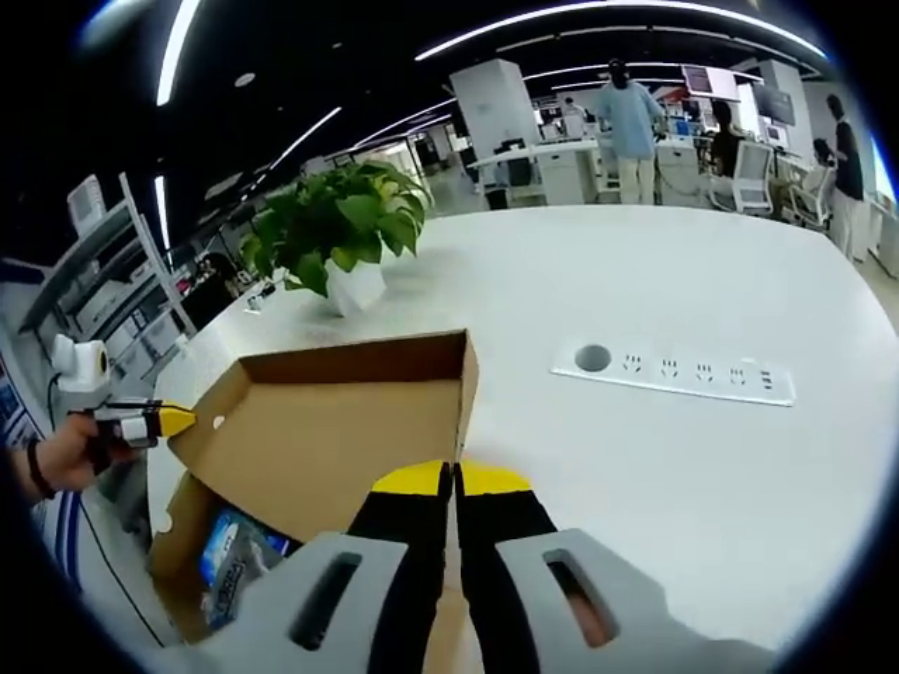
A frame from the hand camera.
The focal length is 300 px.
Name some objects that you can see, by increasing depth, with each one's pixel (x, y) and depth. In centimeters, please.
1. green potted plant: [329, 232]; 43.0 cm
2. white cabinet: [568, 179]; 229.0 cm
3. white office chair: [575, 128]; 339.1 cm

